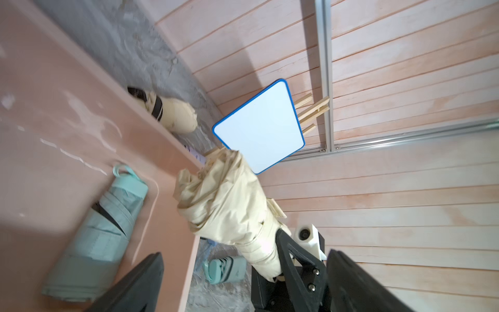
With a horizontal ruler's zero at the left edge of the photo, which has the smaller reading, the held umbrella seen at (229, 205) or the mint umbrella seen at (107, 224)? The mint umbrella.
Turn this photo upside down. Is the mint umbrella seen at (107, 224) then to the right or left of the gripper? Right.
